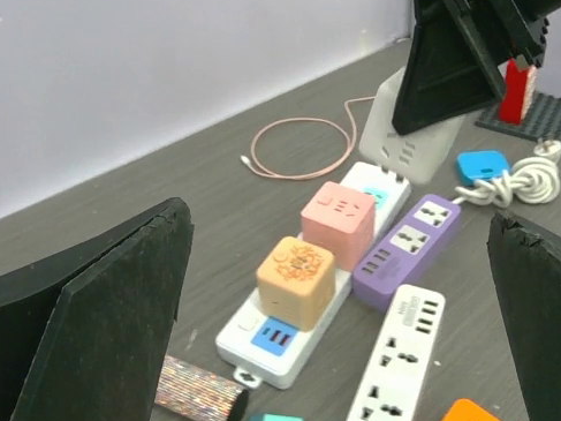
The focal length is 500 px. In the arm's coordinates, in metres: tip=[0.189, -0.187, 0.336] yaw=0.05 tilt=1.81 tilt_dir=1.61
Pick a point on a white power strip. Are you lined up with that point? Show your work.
White power strip: at (388, 391)
Going straight down, the gripper lands: below the image
Gap right in the image ≈ 0.025 m
Gap up in the image ≈ 0.109 m
Image right, in the arm's axes = (cos(yaw), sin(yaw)) = (cos(0.05), sin(0.05)) = (0.999, 0.050)
Image up, in the arm's axes = (-sin(yaw), cos(yaw)) = (-0.050, 0.999)
Move = gap right × image right + gap up × image up = 0.025 × (0.999, 0.050) + 0.109 × (-0.050, 0.999) = (0.020, 0.110) m
Target = tip + move = (0.189, -0.187) + (0.020, 0.110) = (0.209, -0.077) m
Length of the move = √(0.020² + 0.110²) = 0.112 m
Lined up (within 0.02 m)? 0.112 ≥ 0.02, so no
